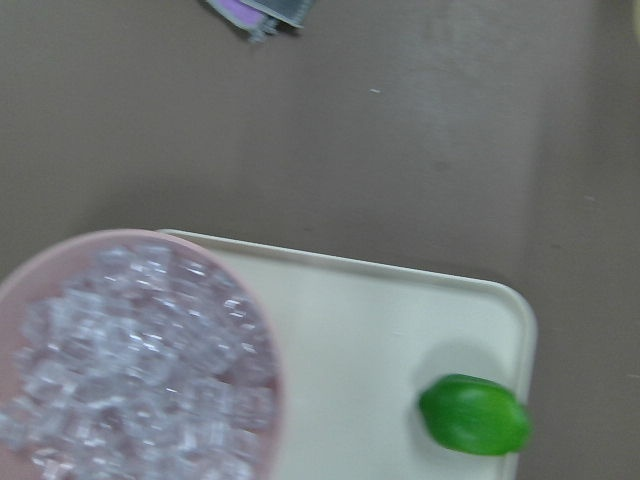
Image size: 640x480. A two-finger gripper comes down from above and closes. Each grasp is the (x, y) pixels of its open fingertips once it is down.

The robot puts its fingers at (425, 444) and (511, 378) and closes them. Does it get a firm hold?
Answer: Yes

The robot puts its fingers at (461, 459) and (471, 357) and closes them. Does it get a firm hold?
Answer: Yes

